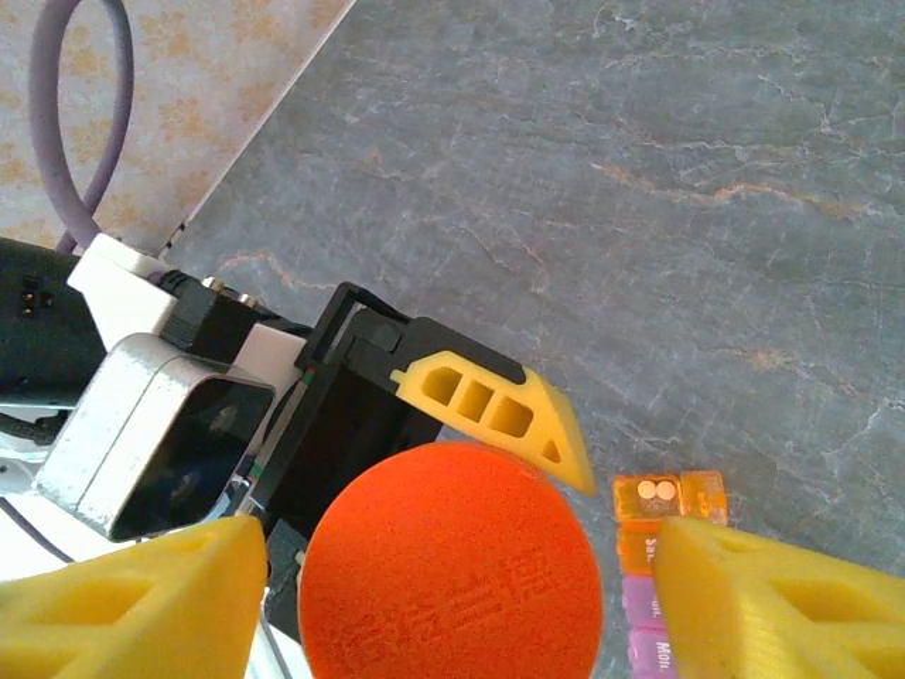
How far would my fingertips travel in a straight line to get to the orange lid @ (x=450, y=566)? Say it as you would aloud.
seven millimetres
